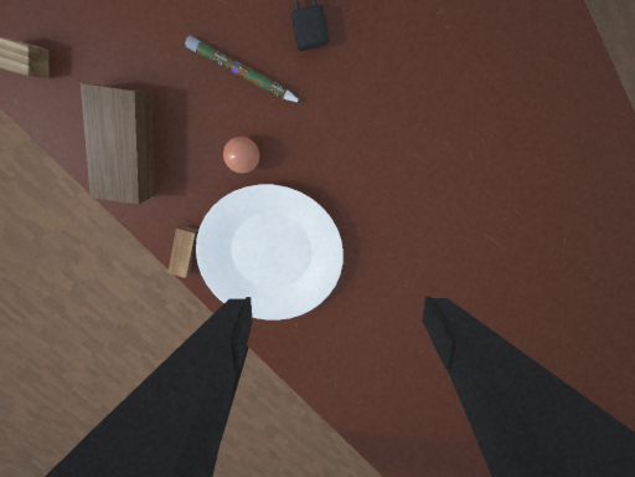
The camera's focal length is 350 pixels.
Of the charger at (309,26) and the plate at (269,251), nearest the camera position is the charger.
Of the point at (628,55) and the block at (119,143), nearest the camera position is the block at (119,143).
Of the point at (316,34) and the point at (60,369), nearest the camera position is the point at (316,34).
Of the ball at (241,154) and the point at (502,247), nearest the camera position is the ball at (241,154).
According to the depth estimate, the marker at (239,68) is 396 mm from the camera.
